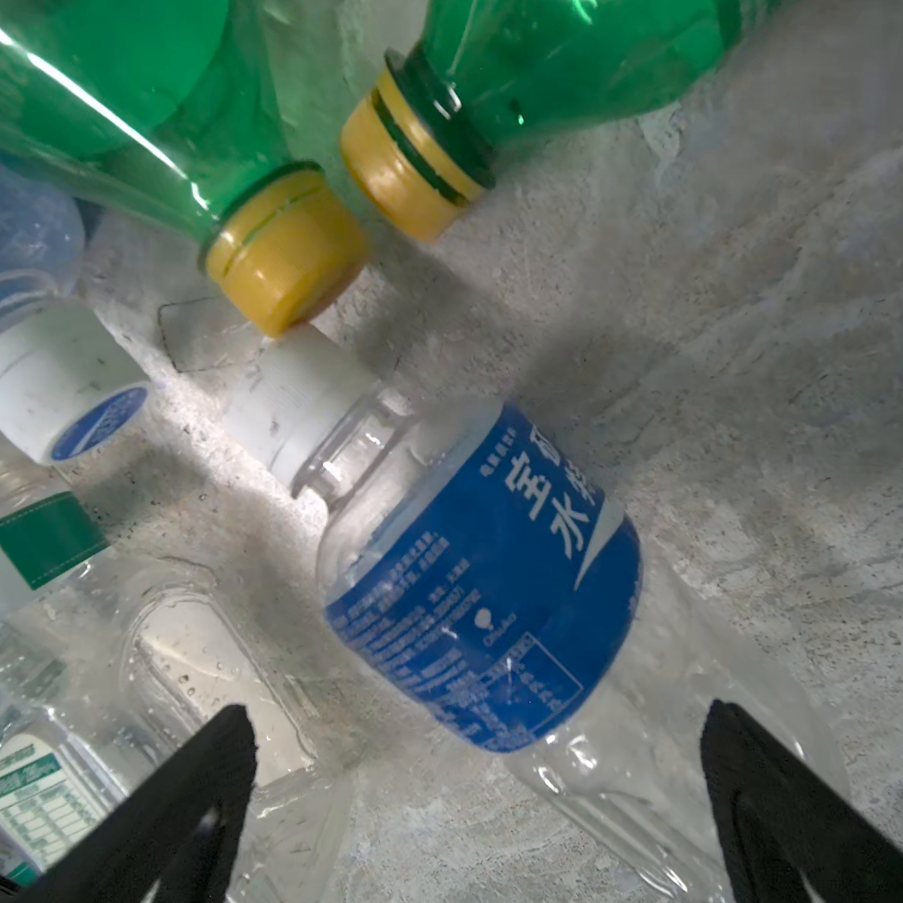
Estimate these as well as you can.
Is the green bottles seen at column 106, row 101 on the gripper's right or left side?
Left.
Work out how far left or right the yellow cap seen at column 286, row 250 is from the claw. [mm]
34 mm left.
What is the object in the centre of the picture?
A clear plastic bottle with a blue label
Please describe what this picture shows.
Several plastic bottles, some green and some clear, lie on a mottled grey surface, with two dark gripper fingers visible at the bottom edge.
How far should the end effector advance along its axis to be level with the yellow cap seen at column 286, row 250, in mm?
39 mm.
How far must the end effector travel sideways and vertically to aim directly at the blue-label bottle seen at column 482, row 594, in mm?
3 mm right; 23 mm up.
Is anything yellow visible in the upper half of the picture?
Yes, there are yellow caps in the upper half of the picture.
